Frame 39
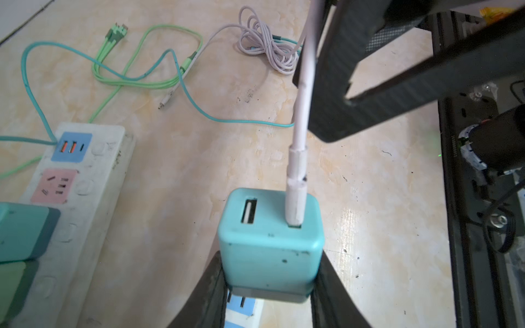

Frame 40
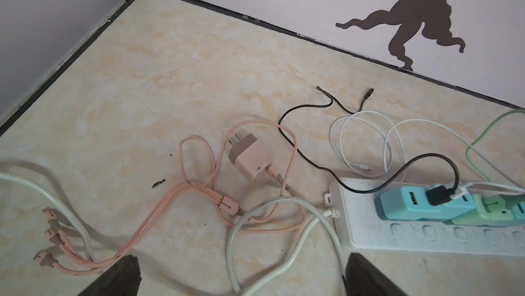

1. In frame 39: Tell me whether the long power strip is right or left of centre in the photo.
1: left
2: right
1
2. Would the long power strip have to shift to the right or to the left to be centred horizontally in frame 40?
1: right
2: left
2
